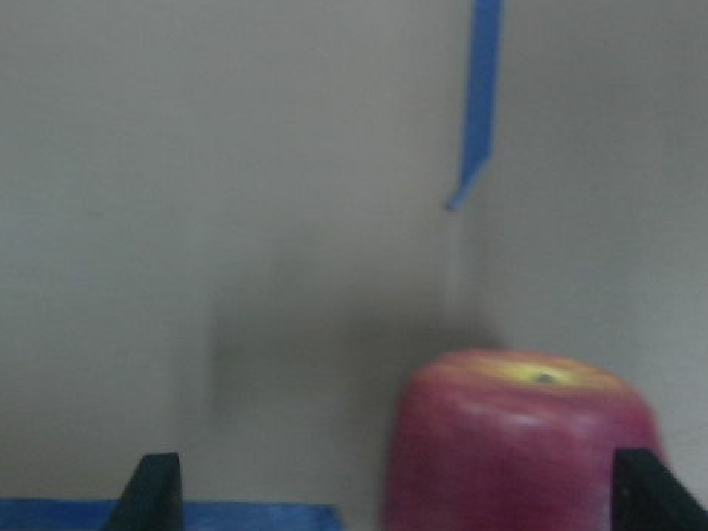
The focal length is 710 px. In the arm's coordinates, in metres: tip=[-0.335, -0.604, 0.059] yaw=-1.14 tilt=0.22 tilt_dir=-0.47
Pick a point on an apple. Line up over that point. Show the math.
Apple: at (524, 466)
Spot straight below the gripper: (346, 403)
Offset right in the image ≈ 0.031 m
Offset up in the image ≈ -0.002 m
Image right, in the arm's axes = (cos(yaw), sin(yaw)) = (cos(-1.14), sin(-1.14)) = (0.418, -0.909)
Image up, in the arm's axes = (-sin(yaw), cos(yaw)) = (0.909, 0.418)
Move = offset right · image right + offset up · image up = 0.031 · (0.418, -0.909) + (-0.002) · (0.909, 0.418) = (0.011, -0.029) m
Goal = tip + move = (-0.335, -0.604) + (0.011, -0.029) = (-0.324, -0.633) m
Length of the move = √(0.011² + (-0.029)²) = 0.031 m
Lined up to begin with (within 0.02 m)? 0.031 ≥ 0.02, so no
